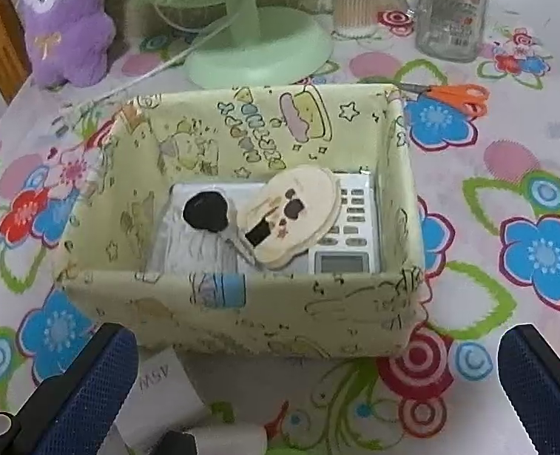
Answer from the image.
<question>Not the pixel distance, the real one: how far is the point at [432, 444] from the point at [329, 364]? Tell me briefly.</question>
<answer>That's roughly 0.084 metres.</answer>
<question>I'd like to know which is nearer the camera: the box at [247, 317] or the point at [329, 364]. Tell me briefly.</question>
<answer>the box at [247, 317]</answer>
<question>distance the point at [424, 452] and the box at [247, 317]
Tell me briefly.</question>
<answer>Looks like 0.134 metres.</answer>
